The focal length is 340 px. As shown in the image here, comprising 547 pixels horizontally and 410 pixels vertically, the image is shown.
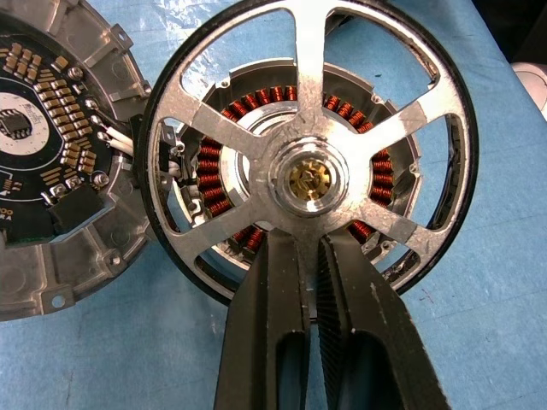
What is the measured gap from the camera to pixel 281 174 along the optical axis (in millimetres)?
83

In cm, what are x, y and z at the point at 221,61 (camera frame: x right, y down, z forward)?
(-2.8, -7.9, 18.0)

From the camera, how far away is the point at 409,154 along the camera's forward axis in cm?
12.8

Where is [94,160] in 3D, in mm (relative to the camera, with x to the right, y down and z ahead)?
(-54, -14, 99)

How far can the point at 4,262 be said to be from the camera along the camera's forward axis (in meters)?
0.074

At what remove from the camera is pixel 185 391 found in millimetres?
122

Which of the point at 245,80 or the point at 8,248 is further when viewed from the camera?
the point at 245,80

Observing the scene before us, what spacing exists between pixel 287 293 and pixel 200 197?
0.065 m

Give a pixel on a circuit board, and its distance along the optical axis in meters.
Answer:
[35, 127], 0.088 meters

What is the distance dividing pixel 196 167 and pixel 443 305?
11.8cm

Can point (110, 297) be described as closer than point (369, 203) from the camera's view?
No

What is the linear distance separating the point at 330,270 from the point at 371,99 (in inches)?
3.48

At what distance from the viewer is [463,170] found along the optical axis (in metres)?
0.086

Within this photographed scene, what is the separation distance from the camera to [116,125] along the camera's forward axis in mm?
104

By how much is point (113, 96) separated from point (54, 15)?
0.025 m

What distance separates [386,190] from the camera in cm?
12.7

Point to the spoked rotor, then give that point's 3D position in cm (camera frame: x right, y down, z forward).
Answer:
(309, 177), at (0.9, -0.7, 8.3)

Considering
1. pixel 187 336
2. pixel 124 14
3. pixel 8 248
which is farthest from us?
pixel 124 14

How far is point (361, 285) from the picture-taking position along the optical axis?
69mm
